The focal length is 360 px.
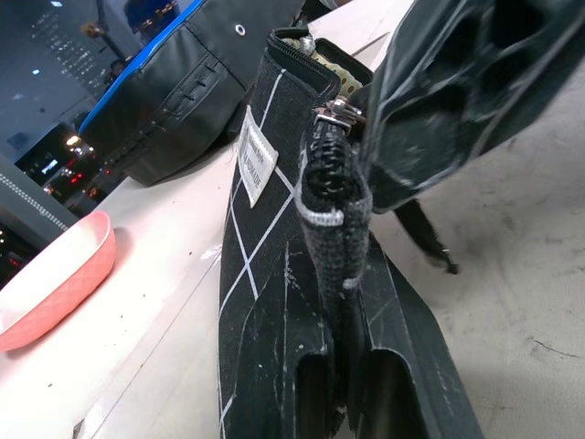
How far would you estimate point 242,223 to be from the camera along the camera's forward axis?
14.8cm

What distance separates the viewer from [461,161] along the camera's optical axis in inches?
2.46

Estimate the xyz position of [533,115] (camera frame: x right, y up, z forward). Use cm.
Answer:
(3.9, 1.7, 5.8)

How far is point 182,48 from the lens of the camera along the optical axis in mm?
358

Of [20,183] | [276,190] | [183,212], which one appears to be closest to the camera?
[276,190]

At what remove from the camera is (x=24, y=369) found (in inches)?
10.96

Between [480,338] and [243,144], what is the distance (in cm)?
11.9

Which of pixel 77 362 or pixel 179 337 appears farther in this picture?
pixel 77 362

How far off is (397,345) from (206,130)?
35.6 centimetres

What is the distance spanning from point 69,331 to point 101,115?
224 mm

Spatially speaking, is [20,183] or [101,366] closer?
[101,366]

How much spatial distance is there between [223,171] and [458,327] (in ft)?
0.953

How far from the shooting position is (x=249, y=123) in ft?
0.505

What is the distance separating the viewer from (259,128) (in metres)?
0.141

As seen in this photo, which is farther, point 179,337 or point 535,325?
point 179,337

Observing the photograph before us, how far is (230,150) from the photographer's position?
15.78 inches

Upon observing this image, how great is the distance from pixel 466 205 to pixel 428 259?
3.1 cm

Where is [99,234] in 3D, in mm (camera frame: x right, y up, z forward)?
(-202, -14, 375)

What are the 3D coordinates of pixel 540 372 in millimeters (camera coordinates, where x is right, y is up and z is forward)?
(65, -40, 94)

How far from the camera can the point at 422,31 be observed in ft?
0.206

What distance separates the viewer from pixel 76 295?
0.299 m

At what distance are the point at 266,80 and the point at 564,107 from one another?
133 millimetres

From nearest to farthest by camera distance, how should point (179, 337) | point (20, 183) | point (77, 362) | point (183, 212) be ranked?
point (179, 337)
point (77, 362)
point (183, 212)
point (20, 183)
